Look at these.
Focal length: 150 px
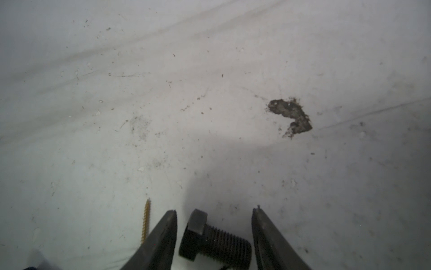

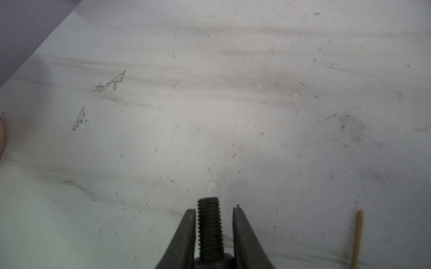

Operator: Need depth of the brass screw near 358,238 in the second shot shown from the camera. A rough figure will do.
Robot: Depth: 10cm.
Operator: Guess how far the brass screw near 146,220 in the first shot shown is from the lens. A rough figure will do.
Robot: About 11cm from the camera.
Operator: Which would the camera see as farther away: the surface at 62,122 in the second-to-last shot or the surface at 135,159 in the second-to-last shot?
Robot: The surface at 62,122 in the second-to-last shot, it's more distant.
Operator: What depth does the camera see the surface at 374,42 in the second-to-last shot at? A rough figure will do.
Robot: It's 11cm away.
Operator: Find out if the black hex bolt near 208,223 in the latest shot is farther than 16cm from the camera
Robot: no
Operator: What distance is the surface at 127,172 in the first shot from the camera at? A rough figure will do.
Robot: 12cm or so.
